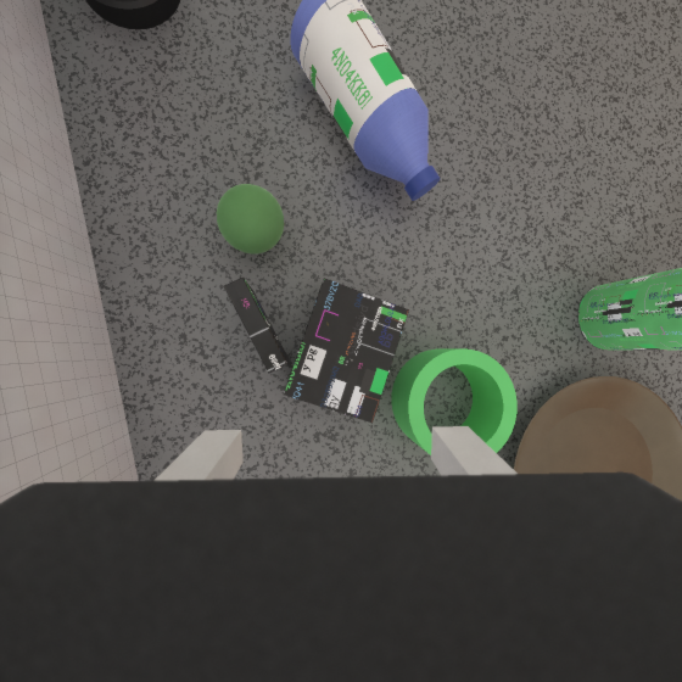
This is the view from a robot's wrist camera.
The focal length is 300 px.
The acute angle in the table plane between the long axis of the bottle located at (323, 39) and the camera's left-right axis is 56 degrees.
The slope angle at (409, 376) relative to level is 89 degrees.
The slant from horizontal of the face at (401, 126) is 35 degrees.
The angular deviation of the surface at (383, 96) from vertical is 71 degrees.
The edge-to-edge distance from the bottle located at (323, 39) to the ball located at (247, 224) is 9 centimetres.
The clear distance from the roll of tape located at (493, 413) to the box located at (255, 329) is 11 centimetres.
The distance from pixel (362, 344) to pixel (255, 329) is 10 centimetres.
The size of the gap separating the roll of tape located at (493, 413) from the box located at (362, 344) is 2 centimetres.
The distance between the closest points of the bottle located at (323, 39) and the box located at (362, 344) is 10 centimetres.
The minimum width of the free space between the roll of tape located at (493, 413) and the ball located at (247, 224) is 17 centimetres.
